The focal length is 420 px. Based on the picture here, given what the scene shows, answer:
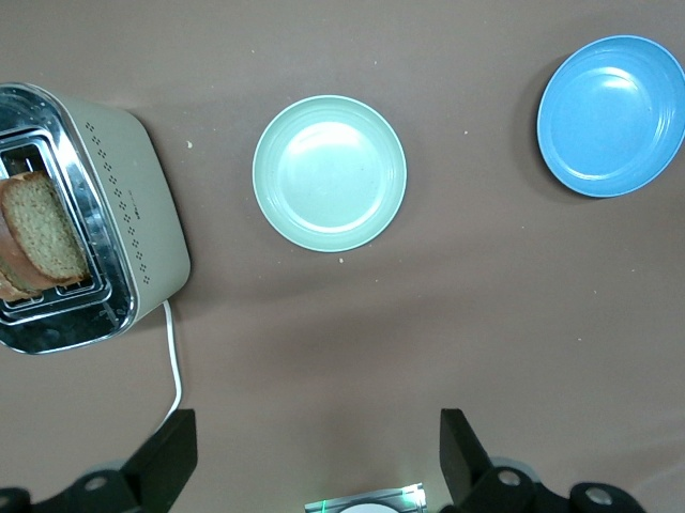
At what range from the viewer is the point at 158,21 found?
0.51 meters

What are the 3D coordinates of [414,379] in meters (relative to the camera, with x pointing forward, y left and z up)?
(0.627, -0.104, -0.180)

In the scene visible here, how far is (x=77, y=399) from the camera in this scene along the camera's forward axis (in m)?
0.62

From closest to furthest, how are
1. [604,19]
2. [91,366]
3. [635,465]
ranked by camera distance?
[604,19] → [91,366] → [635,465]

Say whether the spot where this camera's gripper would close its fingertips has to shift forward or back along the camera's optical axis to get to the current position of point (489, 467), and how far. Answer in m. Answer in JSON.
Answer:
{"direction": "back", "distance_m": 0.049}

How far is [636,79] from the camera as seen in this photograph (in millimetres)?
535

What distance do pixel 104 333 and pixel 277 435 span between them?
33.5 cm

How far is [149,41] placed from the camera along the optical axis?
1.689 feet

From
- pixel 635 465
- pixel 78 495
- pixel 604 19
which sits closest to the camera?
pixel 78 495

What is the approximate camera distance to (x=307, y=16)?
1.685 feet

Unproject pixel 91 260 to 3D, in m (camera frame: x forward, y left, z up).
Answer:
(0.390, 0.241, 0.001)

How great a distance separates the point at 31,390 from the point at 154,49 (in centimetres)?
52.3

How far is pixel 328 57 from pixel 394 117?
0.370ft

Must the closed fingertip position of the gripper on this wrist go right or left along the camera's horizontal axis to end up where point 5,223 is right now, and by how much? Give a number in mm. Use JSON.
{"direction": "left", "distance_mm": 269}

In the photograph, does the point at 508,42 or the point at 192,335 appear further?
the point at 192,335

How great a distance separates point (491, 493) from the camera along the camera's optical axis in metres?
0.10

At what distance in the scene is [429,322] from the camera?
0.61 metres

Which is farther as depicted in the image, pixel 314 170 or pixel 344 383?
pixel 344 383

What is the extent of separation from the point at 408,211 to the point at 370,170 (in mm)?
76

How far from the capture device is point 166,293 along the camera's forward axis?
1.614ft

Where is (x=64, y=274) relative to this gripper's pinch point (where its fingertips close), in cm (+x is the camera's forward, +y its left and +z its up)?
(21.6, 25.0, 5.0)

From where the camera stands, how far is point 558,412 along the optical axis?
64.5 cm

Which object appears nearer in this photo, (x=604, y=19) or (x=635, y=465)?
(x=604, y=19)

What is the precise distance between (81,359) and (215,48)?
478 mm

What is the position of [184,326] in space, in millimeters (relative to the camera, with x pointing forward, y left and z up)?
(598, 234, -95)

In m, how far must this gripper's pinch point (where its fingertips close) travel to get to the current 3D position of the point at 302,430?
0.52

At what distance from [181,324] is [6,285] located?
0.832 feet
